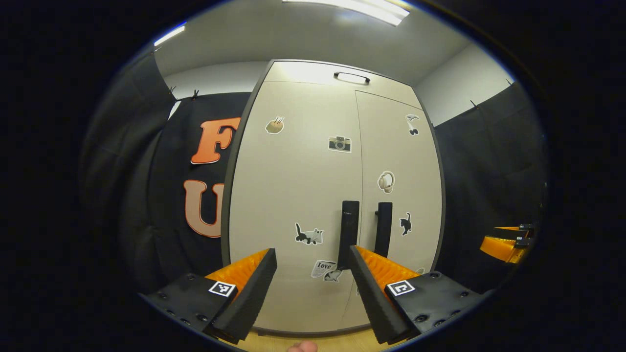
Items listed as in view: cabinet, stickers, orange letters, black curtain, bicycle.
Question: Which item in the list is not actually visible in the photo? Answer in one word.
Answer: Bicycle

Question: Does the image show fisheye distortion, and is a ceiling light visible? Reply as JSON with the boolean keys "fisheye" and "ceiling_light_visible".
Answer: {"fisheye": true, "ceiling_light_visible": true}

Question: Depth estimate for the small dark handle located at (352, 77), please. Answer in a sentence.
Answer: From where the picture was taken, the small dark handle located at (352, 77) is about 376 mm away.

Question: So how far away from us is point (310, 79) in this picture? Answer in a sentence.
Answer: The depth of point (310, 79) is 356 mm.

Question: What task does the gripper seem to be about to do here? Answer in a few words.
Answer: Opening a cabinet door

